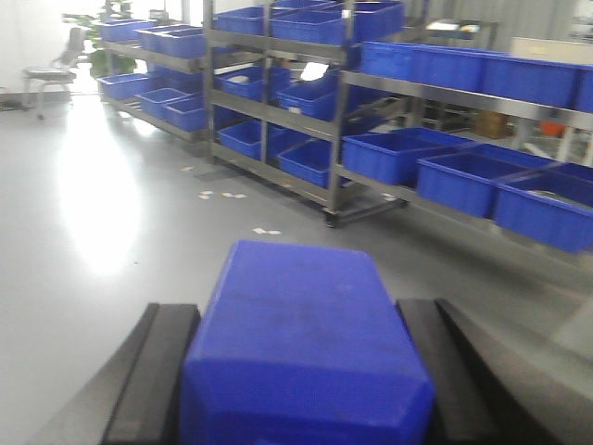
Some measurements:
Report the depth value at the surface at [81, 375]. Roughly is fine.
1.4 metres
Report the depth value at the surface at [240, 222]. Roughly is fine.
2.6 metres
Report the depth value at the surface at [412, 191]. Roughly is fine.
2.1 metres
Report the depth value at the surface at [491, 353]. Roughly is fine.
0.1 metres
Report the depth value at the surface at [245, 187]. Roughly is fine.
3.1 metres
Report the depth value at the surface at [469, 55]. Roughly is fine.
1.8 metres
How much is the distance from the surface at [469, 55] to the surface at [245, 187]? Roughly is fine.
1.7 metres
